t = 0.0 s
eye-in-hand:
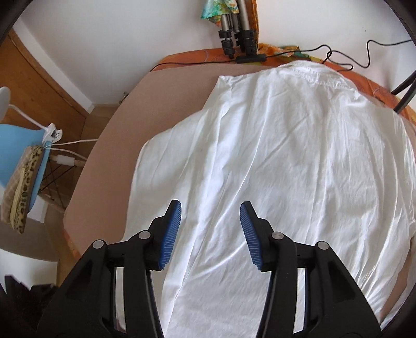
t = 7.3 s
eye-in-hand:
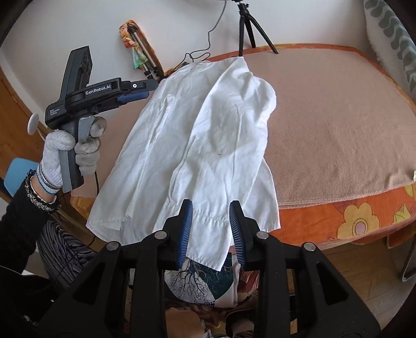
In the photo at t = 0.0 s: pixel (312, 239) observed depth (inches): 4.4
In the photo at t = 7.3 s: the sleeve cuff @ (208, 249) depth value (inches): 6.7
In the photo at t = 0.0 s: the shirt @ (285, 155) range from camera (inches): 6.1
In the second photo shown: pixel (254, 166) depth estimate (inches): 8.1
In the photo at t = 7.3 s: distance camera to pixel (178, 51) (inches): 21.8
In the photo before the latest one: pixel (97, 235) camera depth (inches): 7.6
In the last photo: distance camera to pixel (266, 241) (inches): 2.7
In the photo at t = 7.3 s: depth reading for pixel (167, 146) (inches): 12.0
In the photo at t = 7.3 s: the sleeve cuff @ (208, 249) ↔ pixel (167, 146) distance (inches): 8.1
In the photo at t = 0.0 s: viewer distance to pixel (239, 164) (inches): 6.5
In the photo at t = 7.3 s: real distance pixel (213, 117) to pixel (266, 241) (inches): 10.2
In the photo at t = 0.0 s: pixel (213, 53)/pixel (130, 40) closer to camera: pixel (213, 53)
